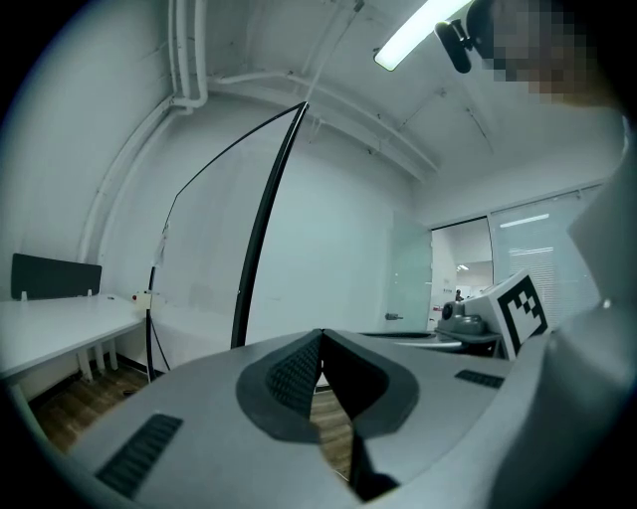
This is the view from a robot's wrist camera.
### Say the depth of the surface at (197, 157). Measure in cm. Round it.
109 cm

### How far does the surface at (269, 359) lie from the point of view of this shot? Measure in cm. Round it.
7 cm

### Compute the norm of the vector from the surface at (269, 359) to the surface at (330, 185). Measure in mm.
1822 mm

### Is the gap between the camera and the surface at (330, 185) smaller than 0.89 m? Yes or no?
no

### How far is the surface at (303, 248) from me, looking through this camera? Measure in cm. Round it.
146 cm

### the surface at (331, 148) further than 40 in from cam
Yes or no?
yes

